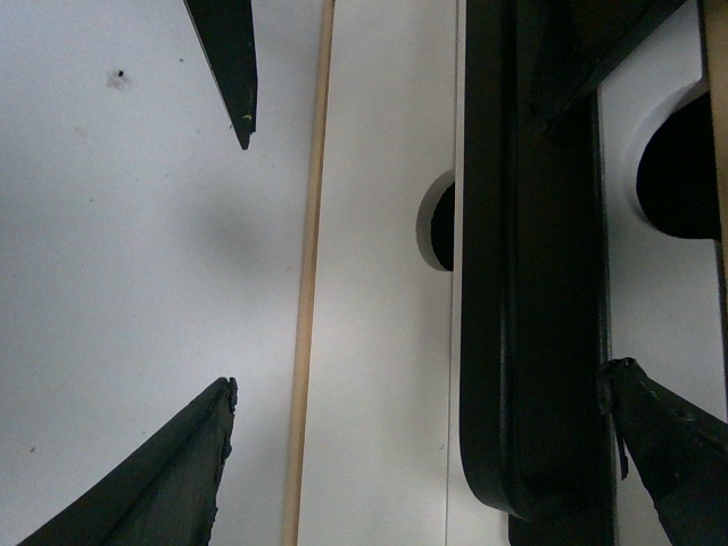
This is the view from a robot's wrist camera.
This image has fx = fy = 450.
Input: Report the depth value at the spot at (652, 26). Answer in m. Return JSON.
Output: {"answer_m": 0.101}
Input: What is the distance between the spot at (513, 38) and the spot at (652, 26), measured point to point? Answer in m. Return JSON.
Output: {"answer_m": 0.031}
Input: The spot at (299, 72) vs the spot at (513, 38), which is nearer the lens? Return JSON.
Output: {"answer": "spot at (513, 38)"}
